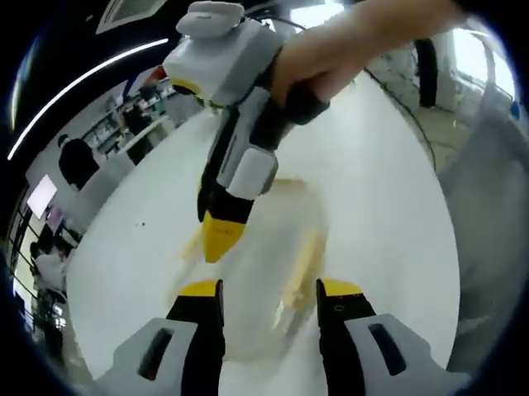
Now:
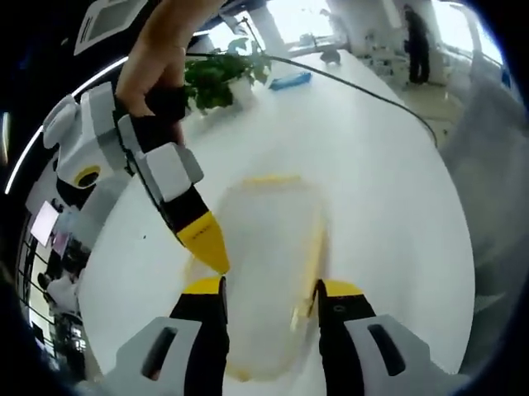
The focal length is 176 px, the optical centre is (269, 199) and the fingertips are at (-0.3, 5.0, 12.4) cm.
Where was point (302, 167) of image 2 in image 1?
[306, 172]
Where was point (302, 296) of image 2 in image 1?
[292, 289]
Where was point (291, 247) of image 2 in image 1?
[287, 245]
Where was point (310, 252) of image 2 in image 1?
[304, 251]
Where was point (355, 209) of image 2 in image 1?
[352, 216]
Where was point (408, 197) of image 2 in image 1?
[404, 211]
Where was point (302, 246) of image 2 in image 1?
[297, 245]
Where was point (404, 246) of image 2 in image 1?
[395, 254]
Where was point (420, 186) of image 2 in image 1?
[416, 202]
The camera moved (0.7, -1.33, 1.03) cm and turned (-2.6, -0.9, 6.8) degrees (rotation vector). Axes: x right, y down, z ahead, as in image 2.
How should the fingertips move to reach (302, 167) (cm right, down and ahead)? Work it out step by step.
Match in image 1: (306, 172)
Lens distortion: small
Corrected for the turn = (306, 172) rotated by (2.6, 0.9, -6.8) degrees = (305, 159)
Shift in y = 159 - 167 = -8 px, too small to triangulate
Estimated depth ≈ 27.3 cm
Right of the camera ≈ 5.2 cm
Down from the camera ≈ -5.2 cm
Offset = (right, down, depth) - fingertips = (5.2, -5.2, 27.3) - (-0.3, 5.0, 12.4) = (5.5, -10.2, 14.9) cm
If I closed now, would that point be between the fingertips? no
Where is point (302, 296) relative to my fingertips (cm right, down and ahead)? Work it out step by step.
Match in image 1: (292, 289)
Lens distortion: too large to triangulate
Estimated depth ≈ 15.7 cm
Right of the camera ≈ 3.4 cm
Down from the camera ≈ 9.9 cm
Offset = (right, down, depth) - fingertips = (3.4, 9.9, 15.7) - (-0.3, 5.0, 12.4) = (3.7, 4.9, 3.3) cm
If I closed now, would that point be between the fingertips? no
